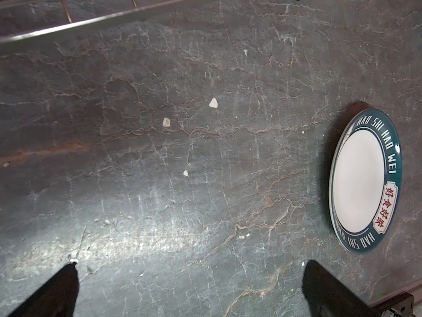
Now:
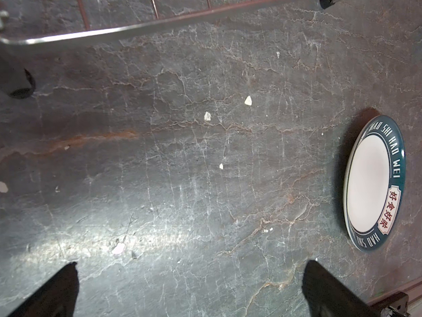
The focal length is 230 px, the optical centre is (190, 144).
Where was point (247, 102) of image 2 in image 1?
[212, 104]
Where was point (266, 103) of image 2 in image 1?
[235, 104]
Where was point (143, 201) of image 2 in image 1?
[97, 215]
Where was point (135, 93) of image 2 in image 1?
[81, 104]
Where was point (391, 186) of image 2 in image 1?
[386, 182]
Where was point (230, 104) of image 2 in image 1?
[193, 108]
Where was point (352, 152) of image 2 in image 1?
[337, 149]
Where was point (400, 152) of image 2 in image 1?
[394, 146]
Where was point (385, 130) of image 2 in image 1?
[376, 124]
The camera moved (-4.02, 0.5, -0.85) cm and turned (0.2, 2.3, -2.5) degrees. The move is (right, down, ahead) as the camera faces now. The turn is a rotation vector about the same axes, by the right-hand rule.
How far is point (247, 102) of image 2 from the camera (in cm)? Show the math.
In image 1: (212, 104)
Lens distortion: small
Without the rotation = (212, 104) rotated by (-0.2, -2.3, 2.5) degrees = (204, 106)
Parallax in x = 204 - 247 = -43 px
Pixels from centre = 204 - 190 = 14 px
Depth = (focal length · move right - pixels from centre · move ahead) / parallax = (230 · (-4.02) - 14 · (-0.85)) / (-43) = (-924.6 - (-11.9)) / (-43) = -912.7 / (-43) = 21.2 cm
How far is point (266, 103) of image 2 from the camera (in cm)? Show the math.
In image 1: (235, 104)
Lens distortion: small
Without the rotation = (235, 104) rotated by (-0.2, -2.3, 2.5) degrees = (227, 107)
Parallax in x = 227 - 266 = -39 px
Pixels from centre = 227 - 190 = 37 px
Depth = (focal length · move right - pixels from centre · move ahead) / parallax = (230 · (-4.02) - 37 · (-0.85)) / (-39) = (-924.6 - (-31.45)) / (-39) = -893.15 / (-39) = 22.9 cm
